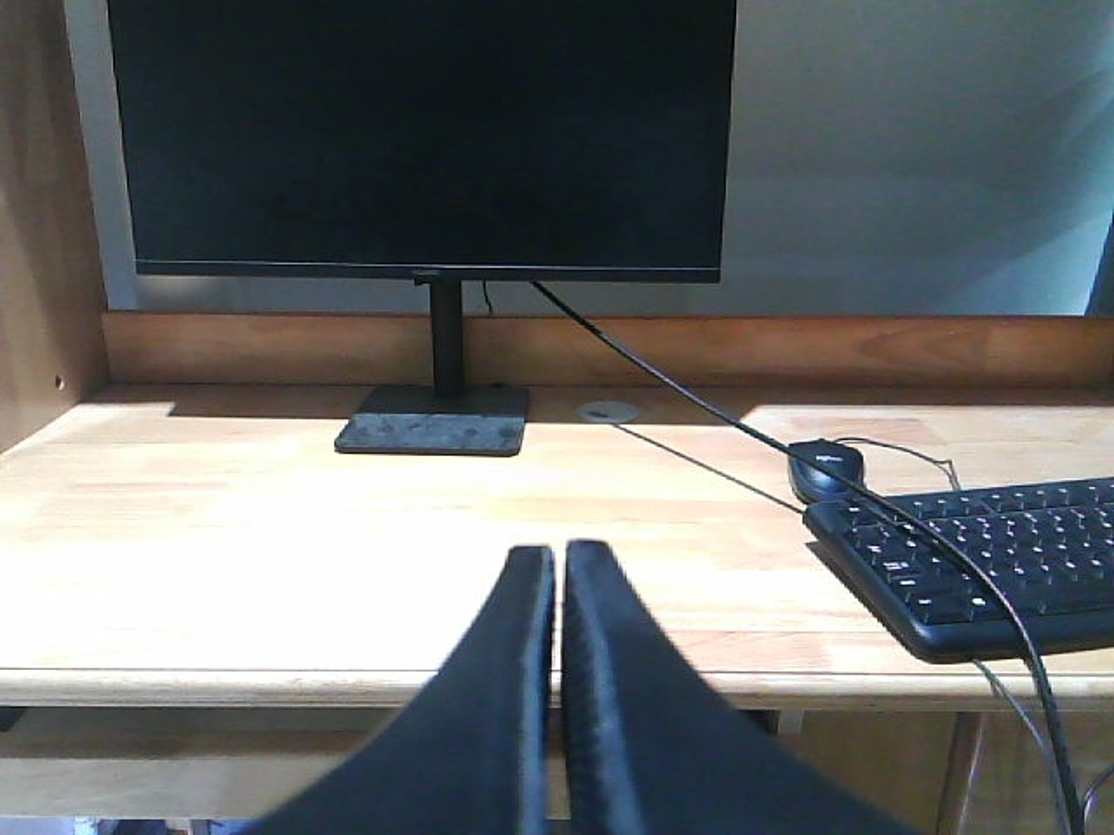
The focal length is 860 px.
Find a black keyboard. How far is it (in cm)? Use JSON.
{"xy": [991, 557], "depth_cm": 57.5}
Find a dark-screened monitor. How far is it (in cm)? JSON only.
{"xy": [416, 133], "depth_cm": 75.9}
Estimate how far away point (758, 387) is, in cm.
97.5
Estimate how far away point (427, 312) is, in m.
0.988
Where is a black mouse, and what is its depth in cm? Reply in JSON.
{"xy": [832, 461], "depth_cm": 71.5}
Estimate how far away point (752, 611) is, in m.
0.565
